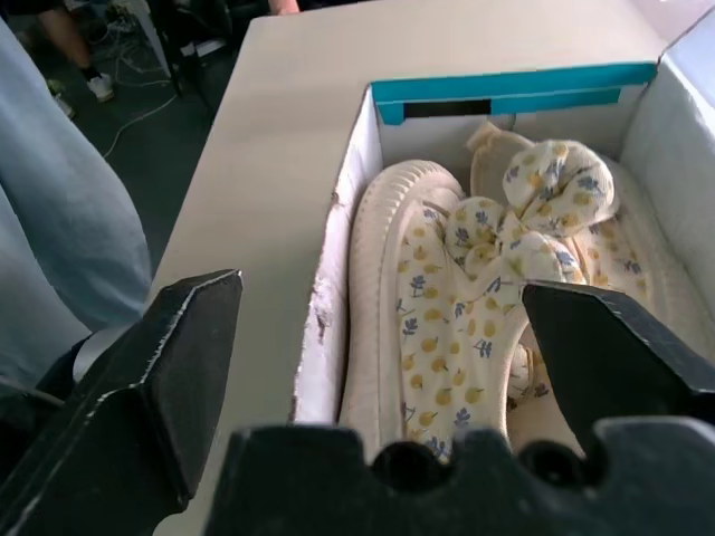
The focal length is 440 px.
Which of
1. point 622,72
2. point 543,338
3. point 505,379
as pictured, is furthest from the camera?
point 622,72

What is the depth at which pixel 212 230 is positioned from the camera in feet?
0.987

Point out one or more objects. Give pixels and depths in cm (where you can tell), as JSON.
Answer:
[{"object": "person", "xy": [57, 256]}, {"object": "shoes", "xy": [470, 302], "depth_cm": 20.6}]

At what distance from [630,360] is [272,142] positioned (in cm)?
32.8

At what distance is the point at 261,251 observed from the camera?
0.272 metres

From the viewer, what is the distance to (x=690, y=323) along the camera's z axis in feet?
0.639

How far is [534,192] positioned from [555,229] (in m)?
0.021

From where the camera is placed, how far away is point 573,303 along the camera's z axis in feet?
0.268

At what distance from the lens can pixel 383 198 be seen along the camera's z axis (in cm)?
25.0

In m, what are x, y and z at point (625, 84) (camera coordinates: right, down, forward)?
(0.155, -0.104, 0.248)

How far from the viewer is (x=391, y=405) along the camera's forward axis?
18.7 centimetres

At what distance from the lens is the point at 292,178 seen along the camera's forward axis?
1.035 ft

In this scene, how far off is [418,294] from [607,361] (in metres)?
0.146

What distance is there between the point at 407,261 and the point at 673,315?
12.4cm

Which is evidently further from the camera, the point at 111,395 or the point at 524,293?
the point at 524,293

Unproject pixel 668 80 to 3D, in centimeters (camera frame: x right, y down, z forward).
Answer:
(16.9, -9.9, 23.2)

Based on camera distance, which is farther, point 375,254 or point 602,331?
point 375,254

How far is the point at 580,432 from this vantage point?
0.251ft
